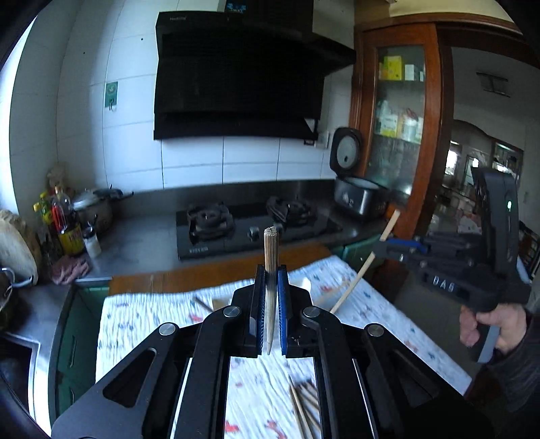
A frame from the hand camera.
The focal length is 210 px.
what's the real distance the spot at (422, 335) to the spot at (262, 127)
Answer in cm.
That's roughly 110.1 cm.
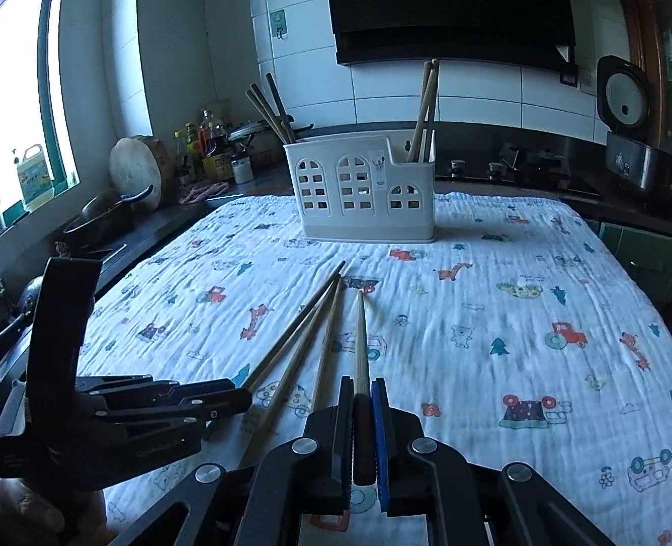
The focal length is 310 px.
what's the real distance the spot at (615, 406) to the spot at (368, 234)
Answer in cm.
That's roughly 34.6 cm.
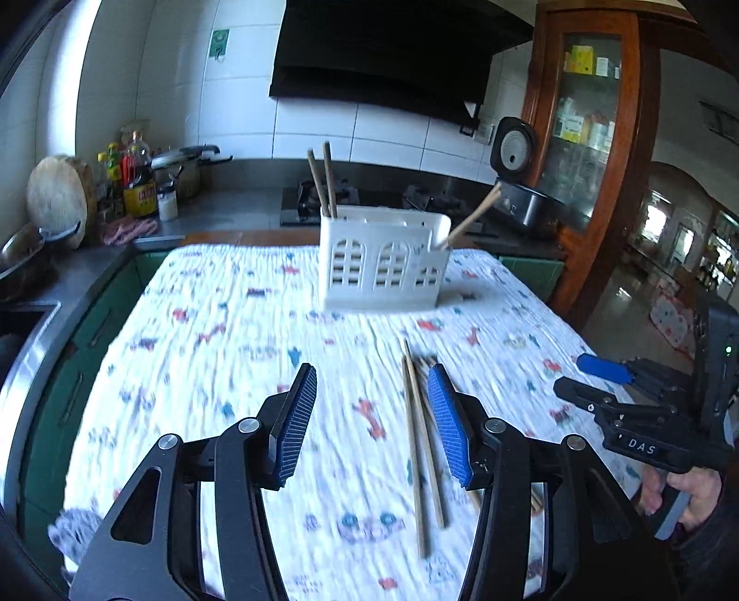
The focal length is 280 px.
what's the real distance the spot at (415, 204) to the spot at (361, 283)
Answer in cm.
That's roughly 74.6 cm.
